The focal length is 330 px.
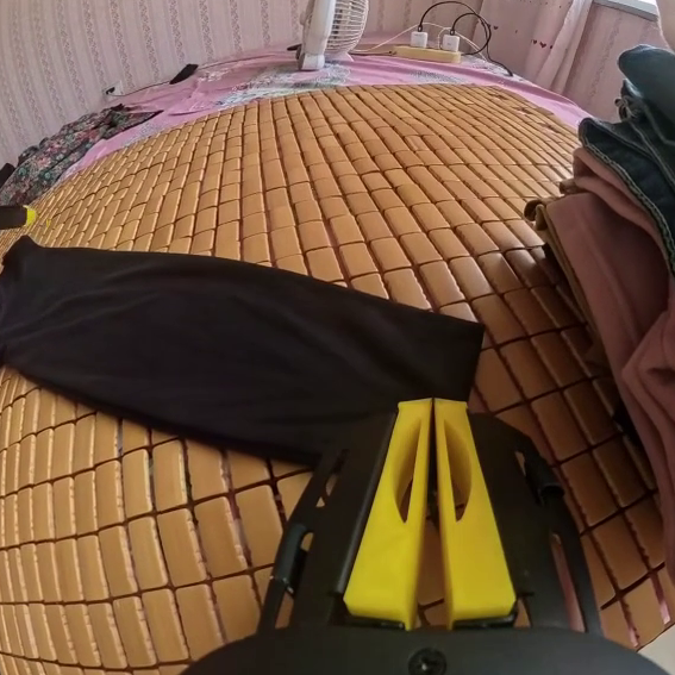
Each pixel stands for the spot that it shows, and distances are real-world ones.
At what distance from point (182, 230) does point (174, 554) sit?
0.922 ft

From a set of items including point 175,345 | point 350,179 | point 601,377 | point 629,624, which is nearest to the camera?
point 629,624

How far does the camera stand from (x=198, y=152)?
44.0cm

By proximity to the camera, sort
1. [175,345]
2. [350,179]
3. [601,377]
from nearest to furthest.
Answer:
1. [601,377]
2. [175,345]
3. [350,179]

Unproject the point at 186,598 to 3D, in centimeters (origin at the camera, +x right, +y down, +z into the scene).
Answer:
(-8.7, 12.4, 13.2)

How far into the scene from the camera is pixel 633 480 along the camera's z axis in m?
0.125

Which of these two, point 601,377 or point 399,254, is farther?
point 399,254

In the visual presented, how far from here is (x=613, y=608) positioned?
0.089m

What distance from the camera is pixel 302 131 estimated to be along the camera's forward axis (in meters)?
0.428

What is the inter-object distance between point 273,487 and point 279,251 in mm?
179

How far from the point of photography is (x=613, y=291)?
0.129 metres

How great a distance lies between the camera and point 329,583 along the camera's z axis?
0.056 m

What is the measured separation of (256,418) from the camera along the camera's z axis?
0.182 m

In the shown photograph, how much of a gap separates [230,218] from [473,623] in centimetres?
34.3

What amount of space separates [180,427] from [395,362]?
132 mm

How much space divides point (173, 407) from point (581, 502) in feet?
0.784

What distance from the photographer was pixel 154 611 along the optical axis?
0.427ft

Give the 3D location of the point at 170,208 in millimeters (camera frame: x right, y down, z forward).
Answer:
(-188, -145, 351)

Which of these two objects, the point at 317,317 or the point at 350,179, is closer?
the point at 317,317

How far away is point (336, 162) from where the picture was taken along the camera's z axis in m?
0.359

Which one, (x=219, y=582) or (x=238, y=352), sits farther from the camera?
(x=238, y=352)

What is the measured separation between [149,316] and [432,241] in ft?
0.730

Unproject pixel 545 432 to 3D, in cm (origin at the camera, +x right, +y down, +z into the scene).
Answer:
(11.2, 4.9, 15.3)
